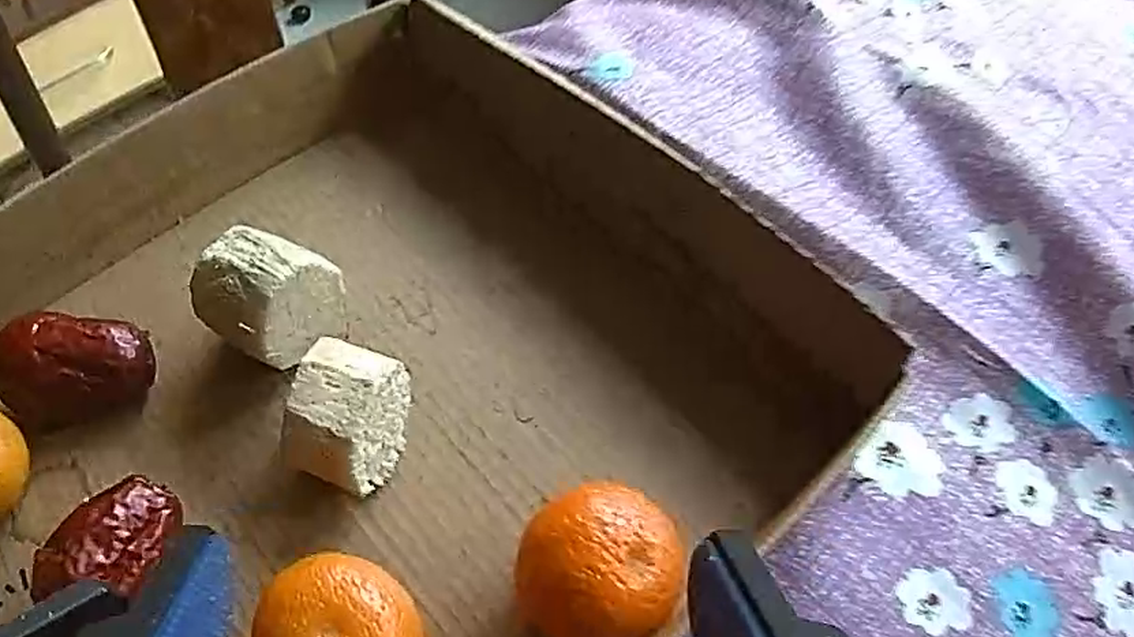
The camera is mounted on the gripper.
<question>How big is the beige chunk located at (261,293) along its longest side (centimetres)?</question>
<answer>4.4 centimeters</answer>
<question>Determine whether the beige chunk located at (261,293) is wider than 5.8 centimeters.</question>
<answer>No</answer>
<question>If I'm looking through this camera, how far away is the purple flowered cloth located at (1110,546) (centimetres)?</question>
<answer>17.0 centimeters</answer>
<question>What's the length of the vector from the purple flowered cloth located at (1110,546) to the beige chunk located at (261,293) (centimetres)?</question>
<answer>23.6 centimeters</answer>
